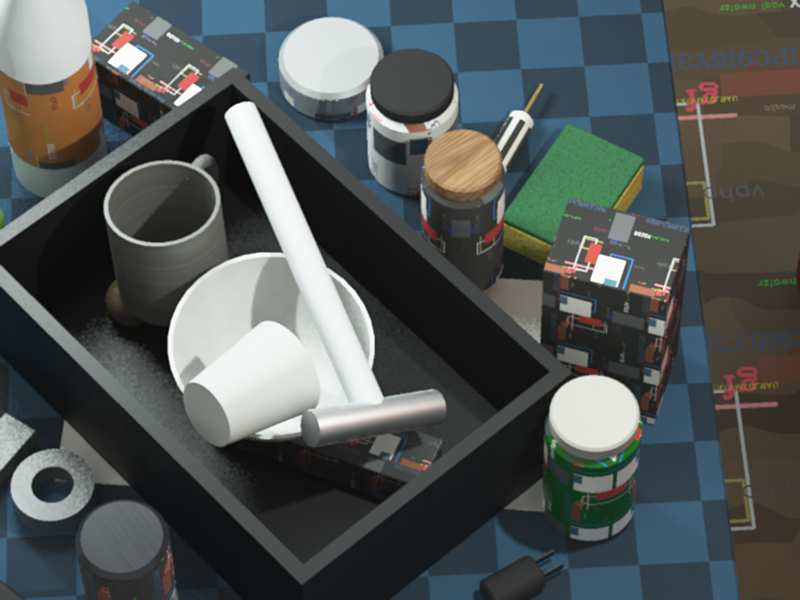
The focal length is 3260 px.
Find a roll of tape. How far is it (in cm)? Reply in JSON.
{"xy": [47, 471], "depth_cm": 245.1}
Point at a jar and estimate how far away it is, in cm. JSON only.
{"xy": [465, 203], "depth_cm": 244.5}
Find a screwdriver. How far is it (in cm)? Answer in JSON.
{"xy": [515, 132], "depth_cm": 261.3}
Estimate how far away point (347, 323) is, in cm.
239.5
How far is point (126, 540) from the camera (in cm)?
229.3
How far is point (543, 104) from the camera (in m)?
2.655
